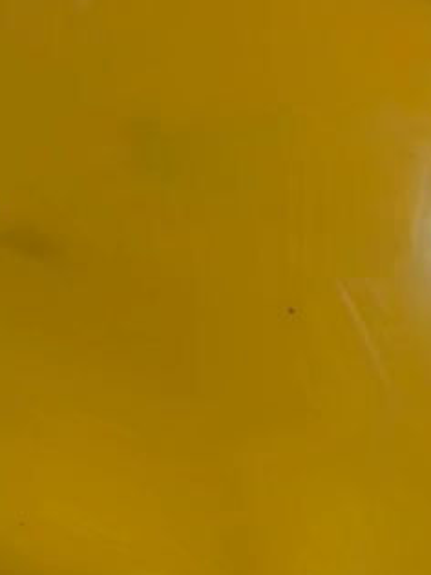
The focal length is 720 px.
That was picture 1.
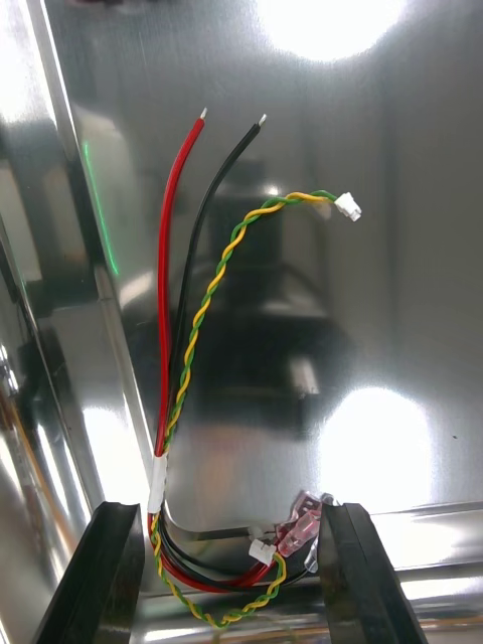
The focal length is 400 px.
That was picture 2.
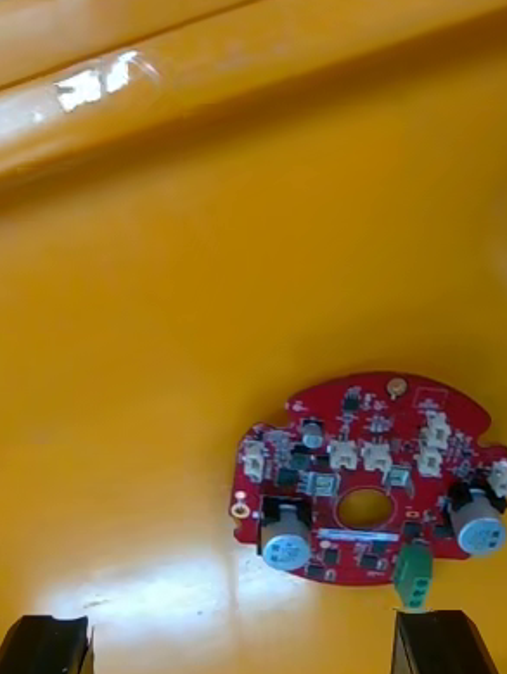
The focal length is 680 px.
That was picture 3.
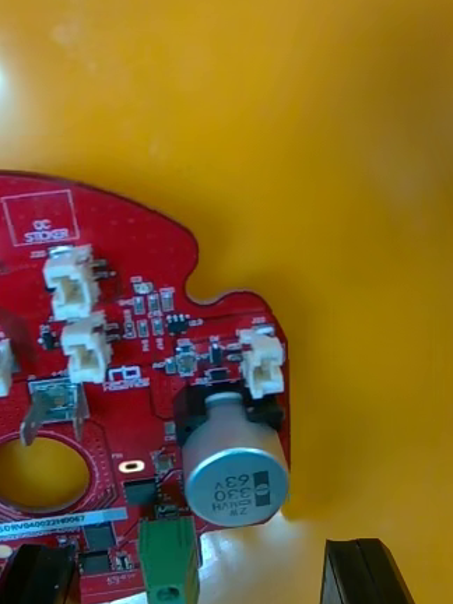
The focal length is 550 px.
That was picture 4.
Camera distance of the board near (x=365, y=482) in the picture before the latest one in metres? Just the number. 0.227
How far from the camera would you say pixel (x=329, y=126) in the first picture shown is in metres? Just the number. 0.111
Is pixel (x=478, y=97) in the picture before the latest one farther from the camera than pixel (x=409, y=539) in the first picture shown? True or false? true
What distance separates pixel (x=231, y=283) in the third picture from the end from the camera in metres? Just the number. 0.116
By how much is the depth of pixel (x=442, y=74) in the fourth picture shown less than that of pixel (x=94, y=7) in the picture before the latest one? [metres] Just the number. 0.035
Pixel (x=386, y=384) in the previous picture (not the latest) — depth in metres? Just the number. 0.211
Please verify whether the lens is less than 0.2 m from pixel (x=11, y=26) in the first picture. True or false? true
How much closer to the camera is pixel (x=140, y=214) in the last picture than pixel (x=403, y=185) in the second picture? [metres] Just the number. 0.028
